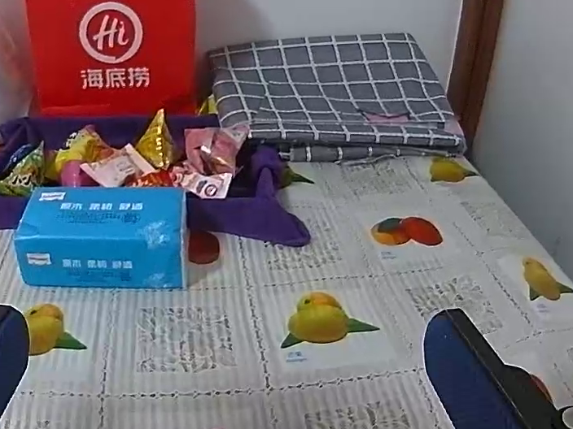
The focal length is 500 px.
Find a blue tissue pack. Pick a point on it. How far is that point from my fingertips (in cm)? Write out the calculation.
Where the fingertips would meet: pixel (231, 309), depth ≈ 12.9 cm
Blue tissue pack: pixel (79, 236), depth ≈ 42.4 cm
Ahead = object depth − fingertip depth = 42.4 − 12.9 = 29.5 cm
Right of the fingertips ≈ -13.1 cm
Down from the fingertips ≈ 2.0 cm
Distance = √(ahead² + right² + down²) = √(29.5² + (-13.1)² + 2.0²) = 32.3 cm
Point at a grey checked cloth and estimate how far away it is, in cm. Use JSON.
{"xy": [355, 97], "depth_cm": 71.4}
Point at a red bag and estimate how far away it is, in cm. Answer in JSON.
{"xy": [111, 8], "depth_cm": 61.6}
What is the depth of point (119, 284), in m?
0.446
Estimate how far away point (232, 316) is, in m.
0.421
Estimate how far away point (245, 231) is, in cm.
51.7
